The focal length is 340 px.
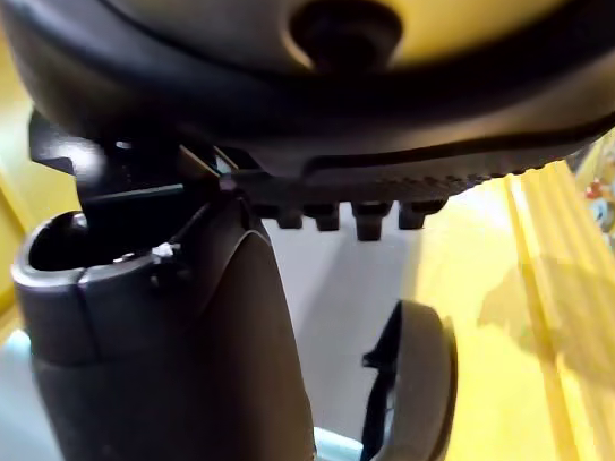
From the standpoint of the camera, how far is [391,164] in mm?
61

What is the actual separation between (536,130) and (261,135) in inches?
1.76

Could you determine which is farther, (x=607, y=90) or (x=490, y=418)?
(x=490, y=418)

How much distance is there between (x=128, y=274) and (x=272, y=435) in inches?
1.69

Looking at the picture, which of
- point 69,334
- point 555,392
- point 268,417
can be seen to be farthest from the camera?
point 555,392

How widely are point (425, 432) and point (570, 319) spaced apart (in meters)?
0.084

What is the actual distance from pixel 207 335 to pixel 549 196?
0.537 feet

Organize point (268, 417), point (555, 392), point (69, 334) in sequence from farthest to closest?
1. point (555, 392)
2. point (268, 417)
3. point (69, 334)

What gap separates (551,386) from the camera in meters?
0.103

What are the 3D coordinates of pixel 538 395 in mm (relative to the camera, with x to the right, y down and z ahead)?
(74, 53, 106)

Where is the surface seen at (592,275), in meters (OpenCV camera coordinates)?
(0.104, 0.017, 0.123)

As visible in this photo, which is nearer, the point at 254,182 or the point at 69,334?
the point at 69,334

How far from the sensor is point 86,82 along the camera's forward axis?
0.052m

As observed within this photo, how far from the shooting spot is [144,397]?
4.5 centimetres

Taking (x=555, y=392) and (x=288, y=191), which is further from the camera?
(x=555, y=392)

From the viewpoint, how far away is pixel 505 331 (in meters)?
0.134

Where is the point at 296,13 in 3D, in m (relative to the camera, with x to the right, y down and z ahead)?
(-0.001, -0.027, 0.045)

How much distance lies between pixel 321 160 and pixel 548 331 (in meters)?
0.104

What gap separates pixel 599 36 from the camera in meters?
0.050

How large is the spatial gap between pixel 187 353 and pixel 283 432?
0.033 m

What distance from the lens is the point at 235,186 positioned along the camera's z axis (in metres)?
0.072

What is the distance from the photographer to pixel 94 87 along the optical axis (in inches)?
2.07

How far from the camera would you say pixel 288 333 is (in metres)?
0.075
